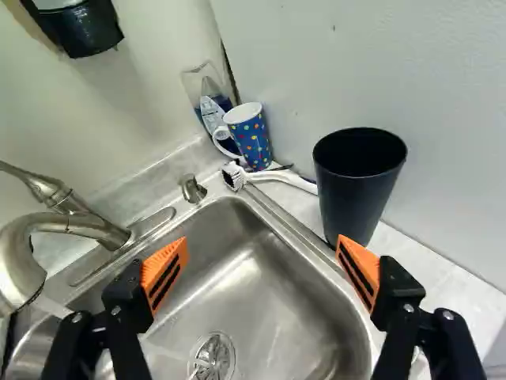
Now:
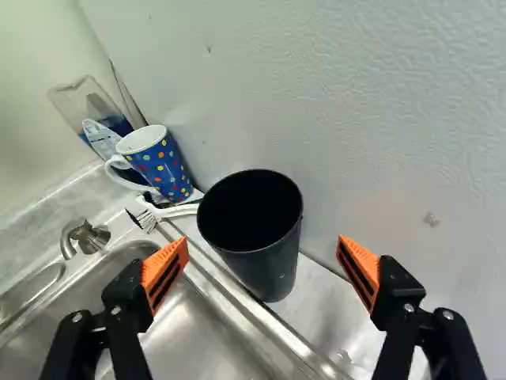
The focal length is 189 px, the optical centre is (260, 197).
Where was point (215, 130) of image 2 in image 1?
[315, 100]
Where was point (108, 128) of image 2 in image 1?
[217, 104]
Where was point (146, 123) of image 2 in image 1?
[239, 102]
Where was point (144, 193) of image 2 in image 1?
[235, 159]
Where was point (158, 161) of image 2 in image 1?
[253, 132]
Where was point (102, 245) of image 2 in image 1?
[201, 198]
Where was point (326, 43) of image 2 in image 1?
[448, 16]
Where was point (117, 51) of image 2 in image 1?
[234, 39]
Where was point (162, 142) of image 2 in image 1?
[259, 116]
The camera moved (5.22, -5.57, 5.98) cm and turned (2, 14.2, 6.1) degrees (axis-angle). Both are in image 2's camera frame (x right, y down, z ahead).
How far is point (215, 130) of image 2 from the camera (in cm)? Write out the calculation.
In image 1: (315, 100)
Lens distortion: small
With the camera's turn undone = (315, 100) rotated by (-2, -14.2, -6.1) degrees = (257, 109)
Disparity in x = 257 - 215 = 42 px
Pixels from centre = 257 - 260 = -3 px
Depth = (focal length · move right - pixels from centre · move ahead) / disparity = (189 · 5.22 - (-3) · 5.98) / 42 = (986.58 - (-17.94)) / 42 = 1004.52 / 42 = 23.9 cm
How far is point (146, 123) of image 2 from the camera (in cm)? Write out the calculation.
In image 1: (239, 102)
Lens distortion: small
With the camera's turn undone = (239, 102) rotated by (-2, -14.2, -6.1) degrees = (180, 110)
Disparity in x = 180 - 146 = 34 px
Pixels from centre = 180 - 260 = -80 px
Depth = (focal length · move right - pixels from centre · move ahead) / disparity = (189 · 5.22 - (-80) · 5.98) / 34 = (986.58 - (-478.4)) / 34 = 1464.98 / 34 = 43.1 cm
